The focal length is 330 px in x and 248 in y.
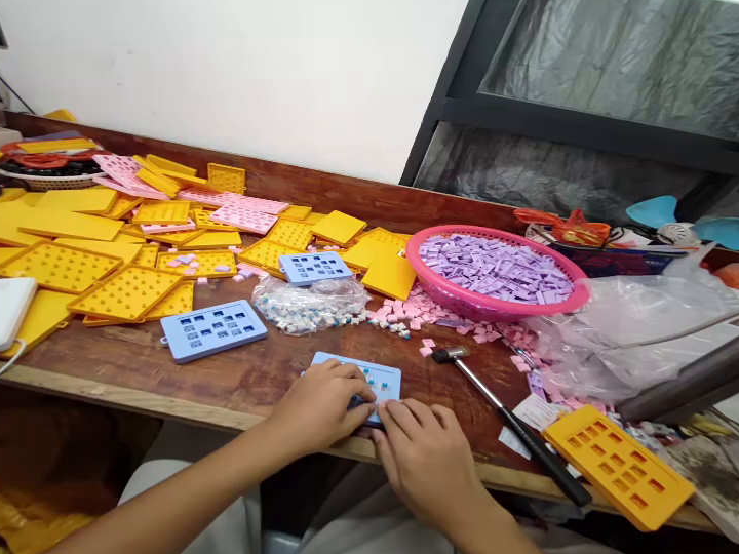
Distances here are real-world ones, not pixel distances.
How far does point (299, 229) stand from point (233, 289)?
0.944 ft

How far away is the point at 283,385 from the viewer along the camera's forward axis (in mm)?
463

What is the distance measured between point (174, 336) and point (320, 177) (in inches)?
23.56

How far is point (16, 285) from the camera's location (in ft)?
1.456

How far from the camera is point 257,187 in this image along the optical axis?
2.887ft

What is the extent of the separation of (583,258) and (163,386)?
0.841 m

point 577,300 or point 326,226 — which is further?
point 326,226

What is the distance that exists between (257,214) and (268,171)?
0.556 ft

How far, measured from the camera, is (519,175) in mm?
910

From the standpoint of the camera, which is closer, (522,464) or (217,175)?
(522,464)

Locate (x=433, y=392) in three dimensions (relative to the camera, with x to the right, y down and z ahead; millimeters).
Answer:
(91, 216, 511)

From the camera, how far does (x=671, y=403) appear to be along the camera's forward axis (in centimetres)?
49.9

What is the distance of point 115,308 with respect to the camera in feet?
1.607

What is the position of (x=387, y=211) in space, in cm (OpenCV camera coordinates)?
(4.8, -24.6, 88.6)

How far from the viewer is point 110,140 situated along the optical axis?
78.7 centimetres

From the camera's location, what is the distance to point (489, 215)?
33.97 inches

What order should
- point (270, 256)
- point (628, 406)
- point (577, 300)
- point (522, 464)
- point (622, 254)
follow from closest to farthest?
point (522, 464), point (628, 406), point (577, 300), point (270, 256), point (622, 254)

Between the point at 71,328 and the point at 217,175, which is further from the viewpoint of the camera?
the point at 217,175

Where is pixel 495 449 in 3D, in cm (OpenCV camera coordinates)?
(15.5, 28.2, 46.0)

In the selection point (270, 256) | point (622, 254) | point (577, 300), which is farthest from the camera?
point (622, 254)

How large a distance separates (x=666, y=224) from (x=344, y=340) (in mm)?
853

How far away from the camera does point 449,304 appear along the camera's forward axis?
61.1 cm

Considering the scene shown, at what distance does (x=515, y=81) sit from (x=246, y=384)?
1036 mm
